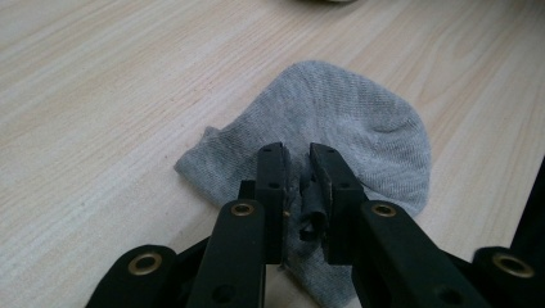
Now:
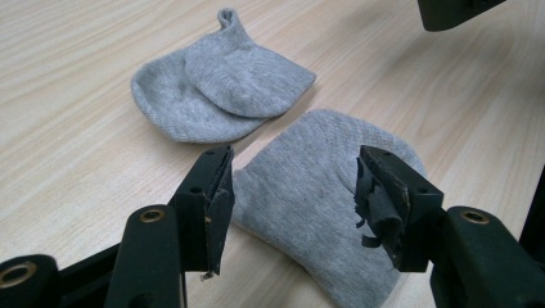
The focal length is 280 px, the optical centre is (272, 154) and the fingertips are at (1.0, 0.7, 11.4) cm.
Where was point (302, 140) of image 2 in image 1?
[283, 103]
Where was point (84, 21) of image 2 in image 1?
out of view
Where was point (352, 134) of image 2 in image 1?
[346, 93]
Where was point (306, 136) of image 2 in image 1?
[288, 97]
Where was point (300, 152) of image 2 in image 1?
[279, 118]
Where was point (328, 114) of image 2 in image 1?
[317, 68]
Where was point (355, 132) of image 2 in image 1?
[349, 91]
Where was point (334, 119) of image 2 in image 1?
[325, 75]
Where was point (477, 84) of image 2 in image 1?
[486, 45]
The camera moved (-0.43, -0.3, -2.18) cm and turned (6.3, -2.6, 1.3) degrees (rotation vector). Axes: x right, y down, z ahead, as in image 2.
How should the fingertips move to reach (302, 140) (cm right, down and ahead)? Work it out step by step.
In image 1: (283, 103)
Lens distortion: small
With the camera's turn undone = (283, 103) rotated by (-6.3, 2.6, -1.3) degrees = (295, 134)
Shift in x = 295 - 302 = -7 px, too small to triangulate
Depth: about 13.5 cm
Right of the camera = (x - centre x) * depth / focal length = (302 - 272) * 13.5 / 280 = 1.4 cm
Down from the camera = (y - centre y) * depth / focal length = (140 - 154) * 13.5 / 280 = -0.7 cm
Offset = (right, down, depth) - fingertips = (1.4, -0.7, 13.5) - (1.0, 0.7, 11.4) = (0.4, -1.4, 2.1) cm
Between the fingers? no
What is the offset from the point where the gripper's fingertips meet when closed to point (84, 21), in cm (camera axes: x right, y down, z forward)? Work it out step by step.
In image 1: out of view, so can't triangulate
Depth: about 19.6 cm
Right of the camera: about -13.4 cm
Down from the camera: about -9.5 cm
Offset = (right, down, depth) - fingertips = (-13.4, -9.5, 19.6) - (1.0, 0.7, 11.4) = (-14.4, -10.2, 8.2) cm
Between the fingers? no
